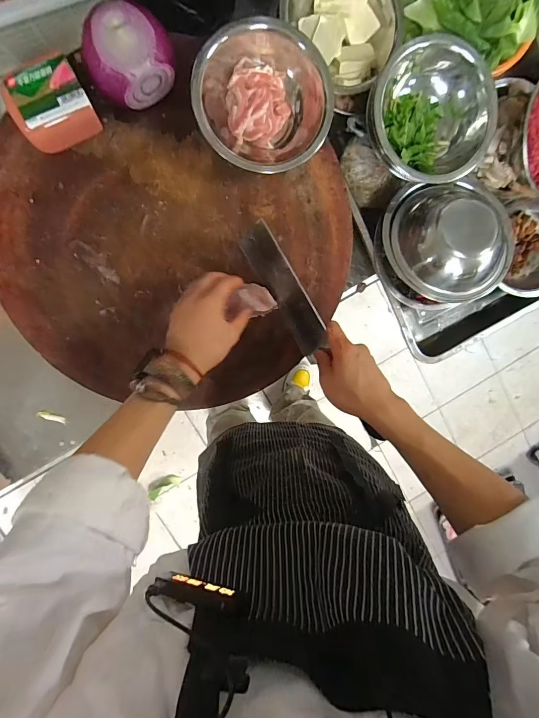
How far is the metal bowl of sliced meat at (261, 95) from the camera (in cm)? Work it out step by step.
Edges: (261, 16), (262, 174)
Real size: about 20.0 cm
Apparent size = sqrt((262 - 261)^2 + (174 - 16)^2) = 158 px
Focal length: about 350 px
Depth = focal length * real size / apparent size = 350 * 20.0 / 158 = 44.3 cm
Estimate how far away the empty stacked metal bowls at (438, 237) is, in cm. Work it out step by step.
Edges: (379, 245), (514, 245)
Real size: about 20.0 cm
Apparent size = 514 - 379 = 135 px
Depth = focal length * real size / apparent size = 350 * 20.0 / 135 = 51.9 cm
